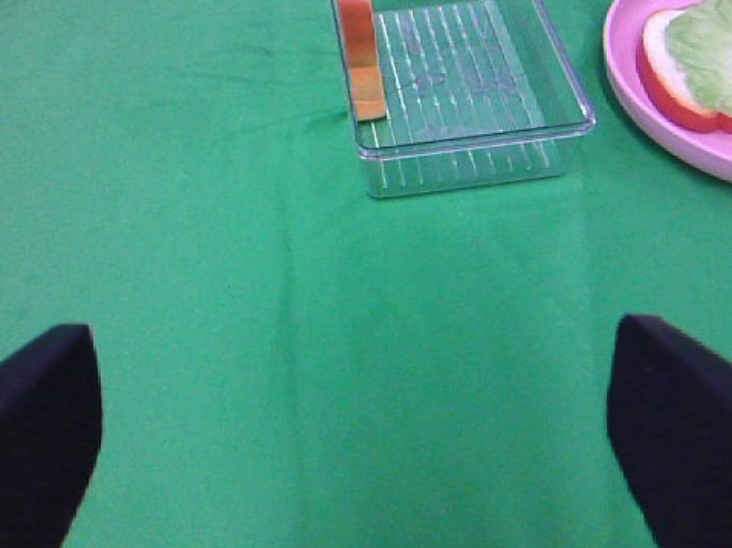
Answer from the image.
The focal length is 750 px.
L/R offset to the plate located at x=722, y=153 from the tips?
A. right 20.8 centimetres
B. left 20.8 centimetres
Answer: A
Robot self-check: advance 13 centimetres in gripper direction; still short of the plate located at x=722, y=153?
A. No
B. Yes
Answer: B
